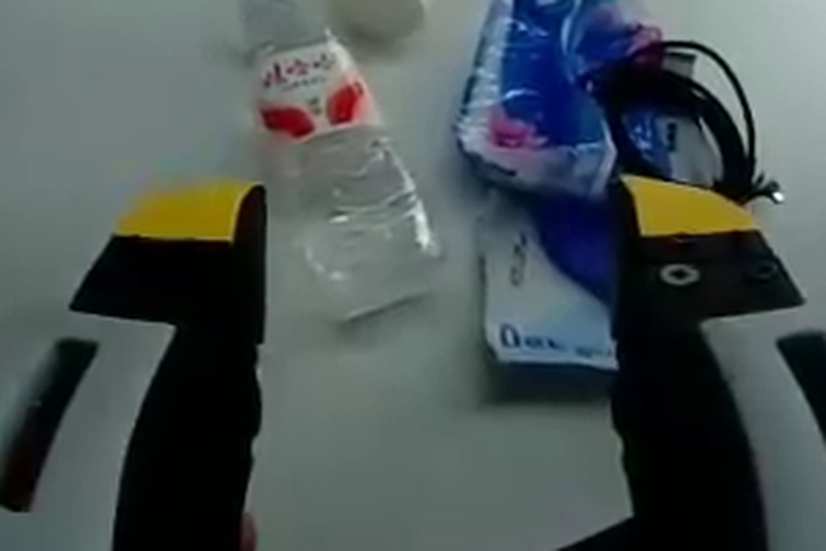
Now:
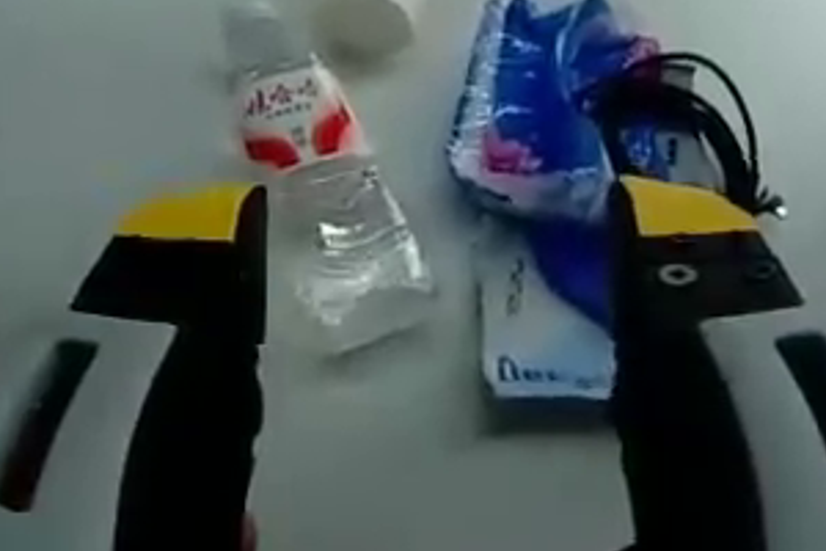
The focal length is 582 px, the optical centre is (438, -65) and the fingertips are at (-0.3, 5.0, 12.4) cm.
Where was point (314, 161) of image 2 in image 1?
[329, 131]
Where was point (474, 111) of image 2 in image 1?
[482, 91]
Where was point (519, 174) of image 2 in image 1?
[524, 149]
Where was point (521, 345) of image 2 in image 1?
[523, 314]
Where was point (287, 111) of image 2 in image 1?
[304, 83]
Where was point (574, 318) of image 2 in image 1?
[576, 293]
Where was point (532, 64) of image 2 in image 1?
[538, 48]
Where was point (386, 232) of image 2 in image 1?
[397, 198]
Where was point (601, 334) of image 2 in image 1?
[602, 310]
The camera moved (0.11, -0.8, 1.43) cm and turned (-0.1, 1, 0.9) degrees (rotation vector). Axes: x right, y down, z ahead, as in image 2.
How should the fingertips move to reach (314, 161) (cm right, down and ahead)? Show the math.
In image 1: (329, 131)
Lens distortion: too large to triangulate
Estimated depth ≈ 20.9 cm
Right of the camera ≈ -4.8 cm
Down from the camera ≈ 8.7 cm
From the fingertips = (right, down, depth) - fingertips = (-4.8, 8.7, 20.9) - (-0.3, 5.0, 12.4) = (-4.5, 3.7, 8.5) cm
Would closing now pinch that exact spot? no
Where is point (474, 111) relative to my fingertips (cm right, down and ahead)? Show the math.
In image 1: (482, 91)
Lens distortion: too large to triangulate
Estimated depth ≈ 27.5 cm
Right of the camera ≈ 1.8 cm
Down from the camera ≈ 8.6 cm
From the fingertips = (right, down, depth) - fingertips = (1.8, 8.6, 27.5) - (-0.3, 5.0, 12.4) = (2.1, 3.6, 15.1) cm
Would closing now pinch that exact spot? no
